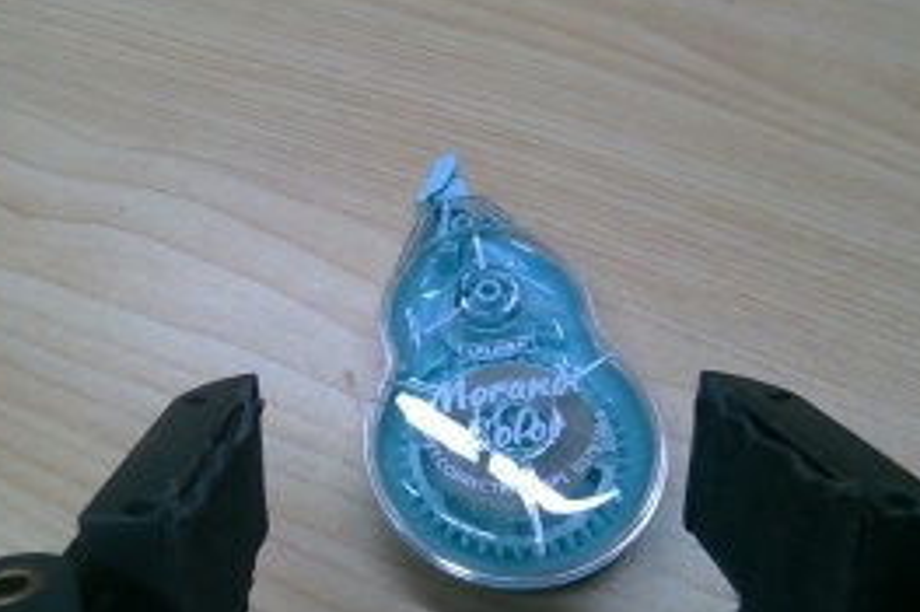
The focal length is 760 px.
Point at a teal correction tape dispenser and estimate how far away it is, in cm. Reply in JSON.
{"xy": [512, 428], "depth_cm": 12.9}
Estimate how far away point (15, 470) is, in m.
0.148
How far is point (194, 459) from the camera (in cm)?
7.6
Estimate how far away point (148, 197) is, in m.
0.184
